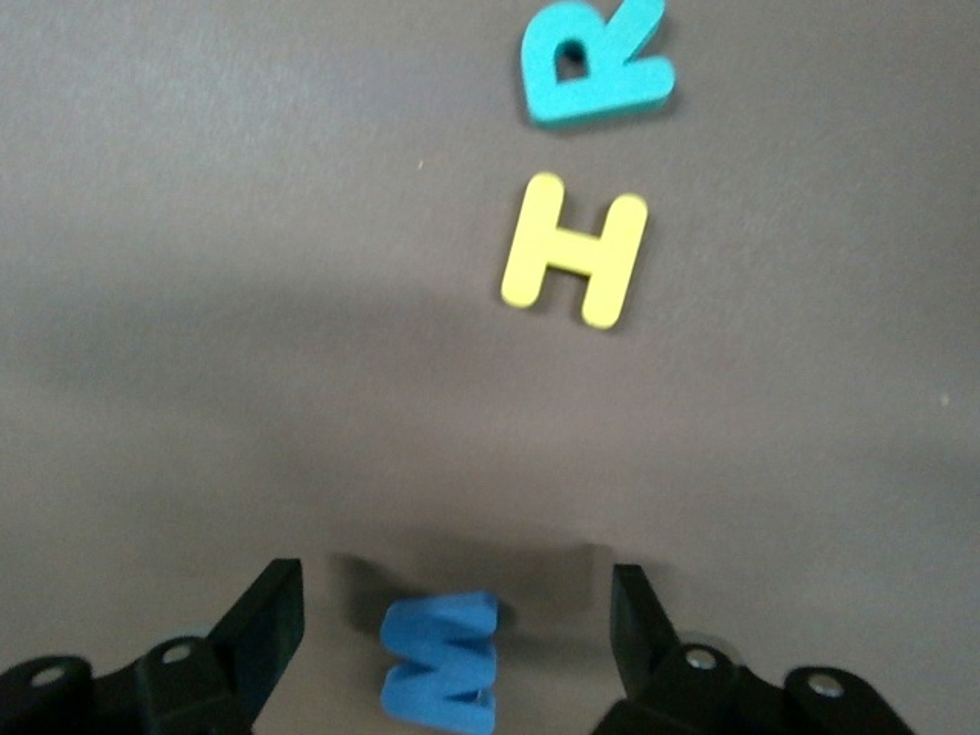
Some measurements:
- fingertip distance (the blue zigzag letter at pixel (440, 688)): 2.3 cm
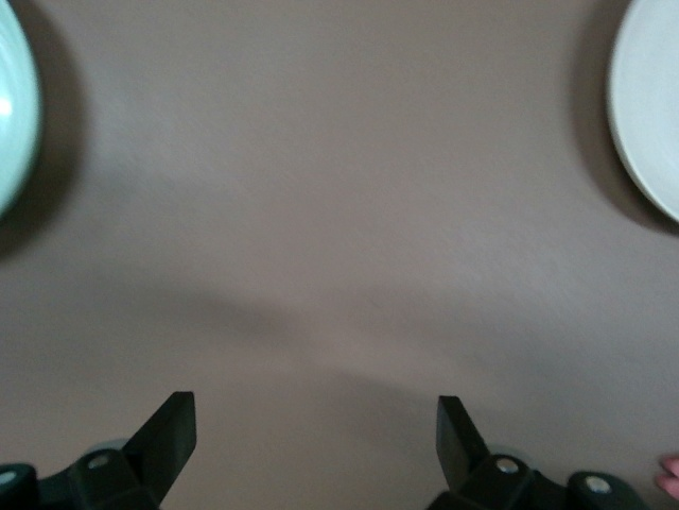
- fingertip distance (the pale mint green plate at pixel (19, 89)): 24.5 cm
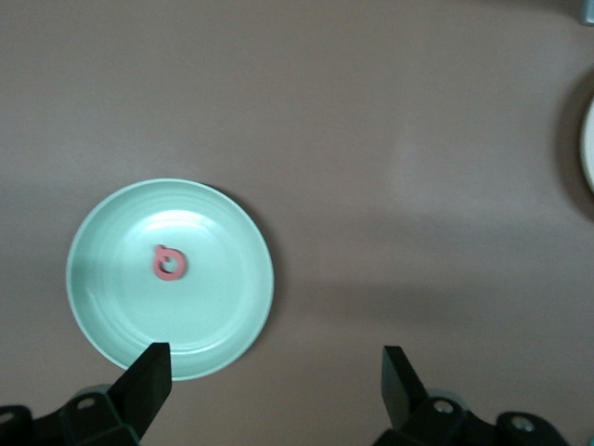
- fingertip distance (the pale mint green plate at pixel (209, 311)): 22.6 cm
